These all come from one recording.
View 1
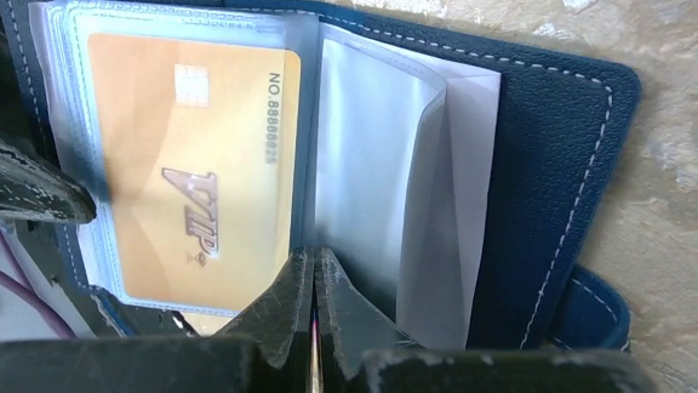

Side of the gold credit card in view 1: left.
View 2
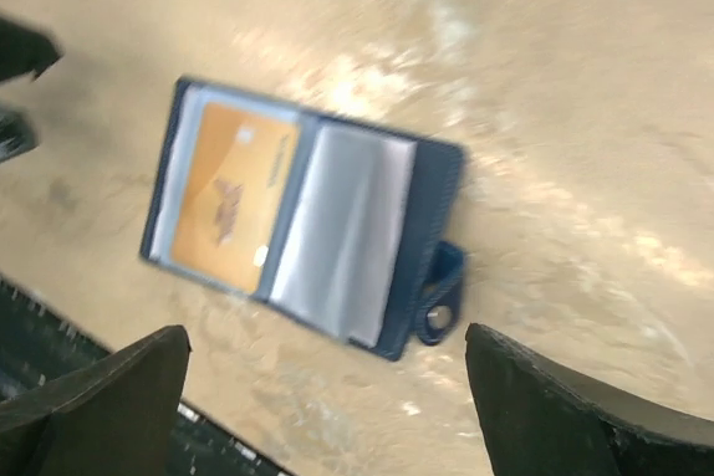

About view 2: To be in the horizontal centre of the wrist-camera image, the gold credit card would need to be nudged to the right.
